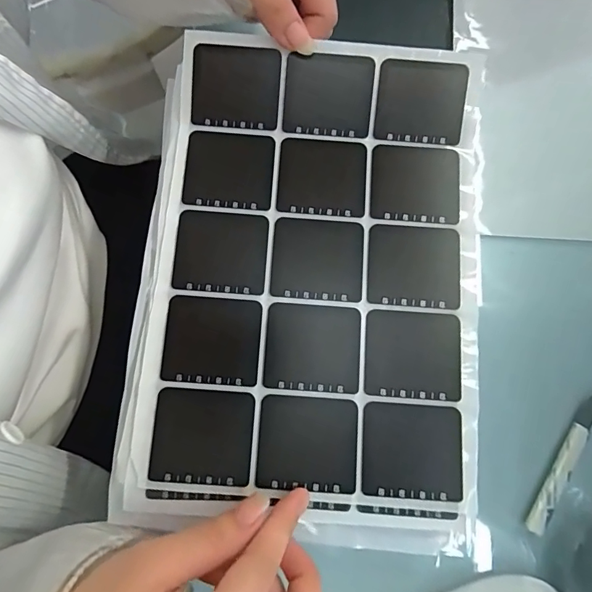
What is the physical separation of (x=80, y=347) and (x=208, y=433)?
0.15m

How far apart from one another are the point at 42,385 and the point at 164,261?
0.14 m

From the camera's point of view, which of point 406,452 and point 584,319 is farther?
point 584,319

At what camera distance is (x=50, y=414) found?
332 millimetres

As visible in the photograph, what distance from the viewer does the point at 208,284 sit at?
26.0 cm

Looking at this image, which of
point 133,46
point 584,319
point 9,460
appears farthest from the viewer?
point 133,46

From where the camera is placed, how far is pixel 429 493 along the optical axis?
25.7 cm

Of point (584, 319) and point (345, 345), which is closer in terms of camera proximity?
point (345, 345)

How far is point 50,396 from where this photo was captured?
0.32 m

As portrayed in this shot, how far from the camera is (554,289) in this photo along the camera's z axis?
0.33 meters

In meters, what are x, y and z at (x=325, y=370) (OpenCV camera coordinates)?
(0.017, 0.042, 0.261)

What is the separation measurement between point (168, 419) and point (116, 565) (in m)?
0.07

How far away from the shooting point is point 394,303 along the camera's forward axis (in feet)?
0.87

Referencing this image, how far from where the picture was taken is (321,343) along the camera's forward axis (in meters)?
0.26

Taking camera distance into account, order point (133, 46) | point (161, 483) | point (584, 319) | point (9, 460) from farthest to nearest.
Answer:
point (133, 46), point (584, 319), point (9, 460), point (161, 483)

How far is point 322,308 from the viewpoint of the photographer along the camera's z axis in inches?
10.37

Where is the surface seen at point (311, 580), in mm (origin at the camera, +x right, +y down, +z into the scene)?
(7, 138, 233)

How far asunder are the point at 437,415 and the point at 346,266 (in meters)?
0.10

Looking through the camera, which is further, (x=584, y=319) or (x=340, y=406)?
(x=584, y=319)

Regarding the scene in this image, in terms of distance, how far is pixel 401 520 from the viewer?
25.7 cm

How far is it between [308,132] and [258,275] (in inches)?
3.82

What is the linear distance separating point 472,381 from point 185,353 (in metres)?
0.17

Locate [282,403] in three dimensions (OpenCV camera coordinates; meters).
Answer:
(-0.008, 0.060, 0.258)
